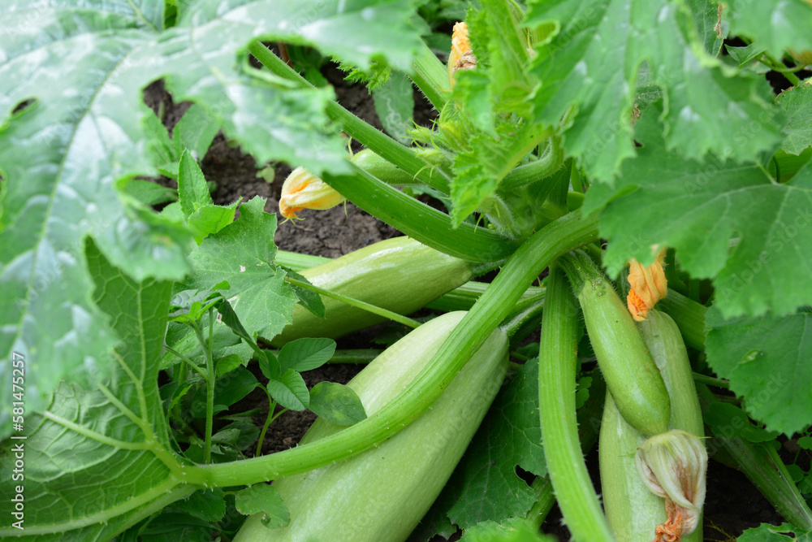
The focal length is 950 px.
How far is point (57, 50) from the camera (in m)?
0.496
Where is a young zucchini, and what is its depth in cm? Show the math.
Pixel: (377, 286)
Opposite edges: (271, 341), (463, 260)
Size in the image = sqrt((463 - 271)^2 + (341 - 260)^2) = 208 px
Actual size: about 16.3 cm
Distance from the camera = focal length * actual size / size in the image = 950 * 16.3 / 208 = 74.4 cm
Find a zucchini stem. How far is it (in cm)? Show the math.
Pixel: (359, 126)
Opposite edges: (248, 46), (447, 191)
Size in the image = sqrt((447 - 248)^2 + (191 - 46)^2) = 246 px
Actual size: about 16.2 cm
Distance from the camera = focal length * actual size / size in the image = 950 * 16.2 / 246 = 62.6 cm
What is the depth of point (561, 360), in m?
0.606
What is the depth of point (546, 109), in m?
0.486
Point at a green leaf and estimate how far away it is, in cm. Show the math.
Pixel: (502, 456)
Opposite edges: (471, 526), (536, 360)
Size in the image = sqrt((536 - 471)^2 + (526 - 360)^2) = 178 px
Actual size: about 12.2 cm
Distance from the camera = focal length * actual size / size in the image = 950 * 12.2 / 178 = 65.1 cm
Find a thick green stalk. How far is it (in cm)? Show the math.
Pixel: (430, 375)
Opposite edges: (219, 486), (596, 226)
Size in the image = sqrt((596 - 219)^2 + (486 - 226)^2) = 458 px
Actual size: about 29.6 cm
Distance from the camera = focal length * actual size / size in the image = 950 * 29.6 / 458 = 61.4 cm
